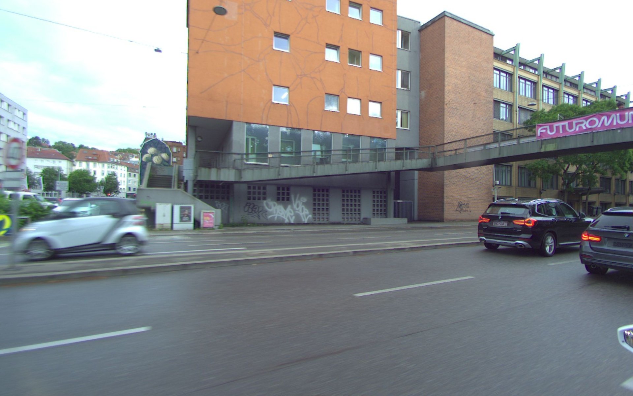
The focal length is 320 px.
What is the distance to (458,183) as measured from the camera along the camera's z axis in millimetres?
31847

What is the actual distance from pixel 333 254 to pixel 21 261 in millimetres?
6710

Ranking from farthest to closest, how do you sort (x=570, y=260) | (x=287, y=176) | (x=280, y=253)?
(x=287, y=176) > (x=280, y=253) > (x=570, y=260)

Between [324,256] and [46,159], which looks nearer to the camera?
[46,159]

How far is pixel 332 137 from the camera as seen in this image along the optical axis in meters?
26.8

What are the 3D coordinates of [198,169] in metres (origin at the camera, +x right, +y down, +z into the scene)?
(-7.23, -1.79, 19.55)

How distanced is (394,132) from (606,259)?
2454cm

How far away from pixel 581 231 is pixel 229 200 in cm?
2068

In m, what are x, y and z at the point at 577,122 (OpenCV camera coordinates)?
(14.82, -4.27, 18.62)

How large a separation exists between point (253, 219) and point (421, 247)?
51.8 ft

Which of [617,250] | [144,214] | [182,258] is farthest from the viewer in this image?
[144,214]

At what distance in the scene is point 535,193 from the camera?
46.9 m

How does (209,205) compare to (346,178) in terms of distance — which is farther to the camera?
(346,178)

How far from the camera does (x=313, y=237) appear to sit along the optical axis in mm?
13688

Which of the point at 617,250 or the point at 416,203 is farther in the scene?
the point at 416,203

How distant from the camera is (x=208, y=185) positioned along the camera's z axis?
2310 centimetres

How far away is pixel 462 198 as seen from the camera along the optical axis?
32.1 m

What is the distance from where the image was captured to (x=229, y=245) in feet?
35.3

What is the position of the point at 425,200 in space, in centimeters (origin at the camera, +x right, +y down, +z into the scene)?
(1066, -1, 3257)

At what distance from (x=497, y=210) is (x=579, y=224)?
3.32 m

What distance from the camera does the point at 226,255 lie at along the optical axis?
7.77 meters

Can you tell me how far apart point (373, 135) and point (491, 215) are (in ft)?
66.0

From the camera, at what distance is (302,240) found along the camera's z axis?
12.2 metres
